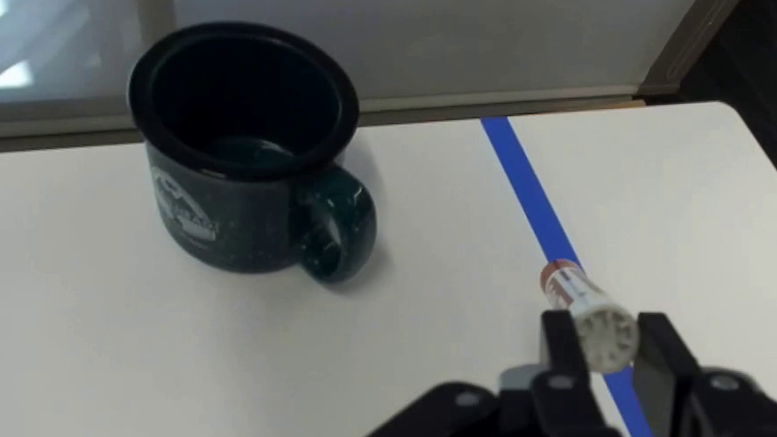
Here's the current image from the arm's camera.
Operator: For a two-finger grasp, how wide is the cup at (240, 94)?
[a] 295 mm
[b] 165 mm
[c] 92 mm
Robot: c
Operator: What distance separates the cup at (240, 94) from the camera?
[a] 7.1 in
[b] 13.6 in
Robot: b
